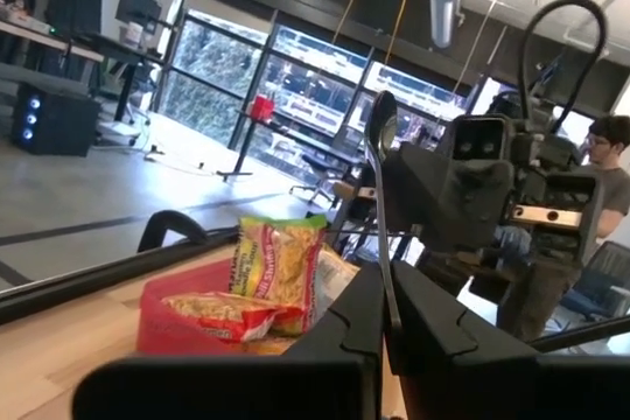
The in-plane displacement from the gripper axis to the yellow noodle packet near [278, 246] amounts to 3.9 inches to the left and 5.1 inches down.
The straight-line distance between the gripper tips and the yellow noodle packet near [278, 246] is 13.5 inches.
